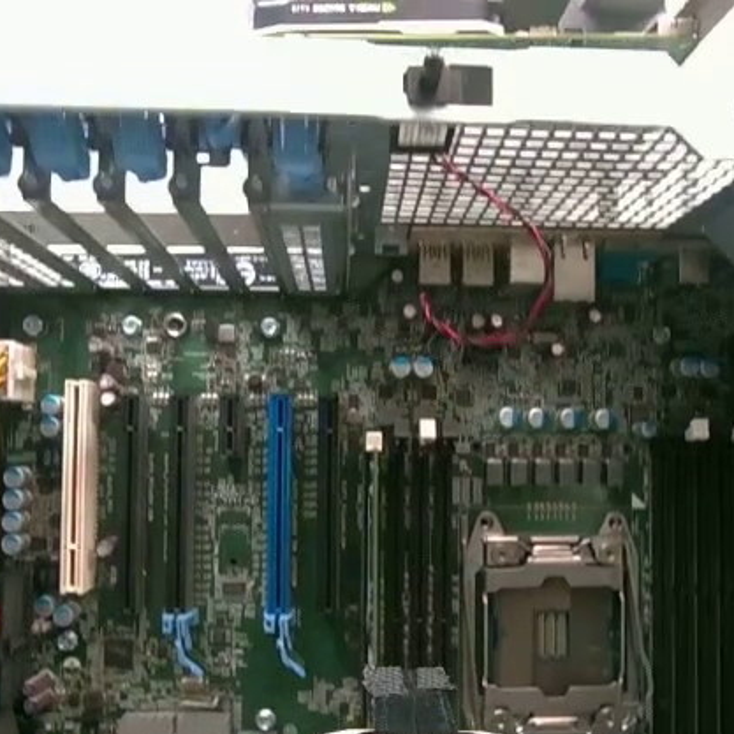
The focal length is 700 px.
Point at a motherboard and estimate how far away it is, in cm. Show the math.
Location: (352, 506)
Edge pixels: (20, 563), (652, 512)
Size in the image = √((652 - 20)² + (563 - 512)²) = 634 px
Actual size ≈ 27.2 cm
Depth = focal length · actual size / size in the image = 700 · 27.2 / 634 = 30.0 cm
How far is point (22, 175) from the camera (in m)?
0.188
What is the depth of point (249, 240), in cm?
22.8
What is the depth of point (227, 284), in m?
0.284
